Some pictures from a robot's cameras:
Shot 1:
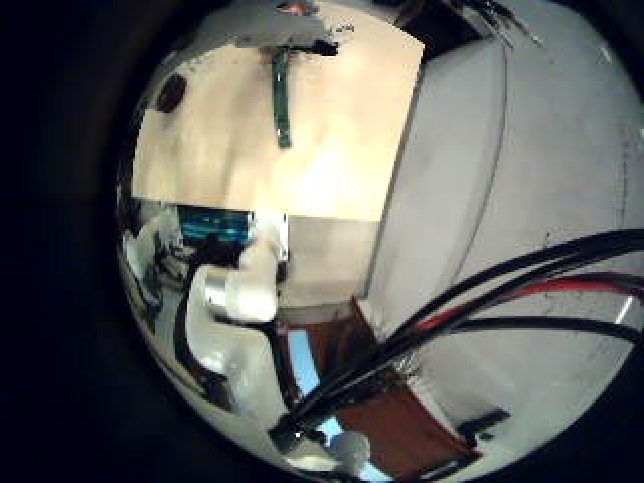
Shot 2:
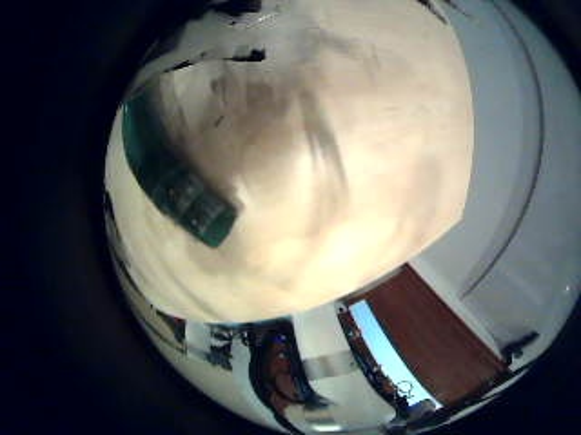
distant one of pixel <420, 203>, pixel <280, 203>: pixel <420, 203>
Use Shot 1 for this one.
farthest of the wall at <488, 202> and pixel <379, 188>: wall at <488, 202>
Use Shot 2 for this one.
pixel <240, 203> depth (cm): 8.5
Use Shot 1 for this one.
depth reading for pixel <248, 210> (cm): 33.1
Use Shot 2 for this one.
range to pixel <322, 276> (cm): 14.5
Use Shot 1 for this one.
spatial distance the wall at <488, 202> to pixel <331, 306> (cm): 171.1
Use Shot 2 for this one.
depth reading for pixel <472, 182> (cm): 52.9
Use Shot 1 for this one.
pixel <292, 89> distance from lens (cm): 28.9
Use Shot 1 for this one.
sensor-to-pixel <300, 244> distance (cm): 109.2
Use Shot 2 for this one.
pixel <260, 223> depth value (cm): 9.6
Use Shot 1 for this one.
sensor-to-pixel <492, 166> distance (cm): 61.2
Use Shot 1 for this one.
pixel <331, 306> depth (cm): 141.3
